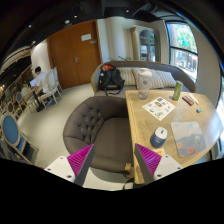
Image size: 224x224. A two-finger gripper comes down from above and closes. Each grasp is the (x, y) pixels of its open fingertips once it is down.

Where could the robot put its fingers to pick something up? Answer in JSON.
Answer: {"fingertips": [[150, 133], [166, 142]]}

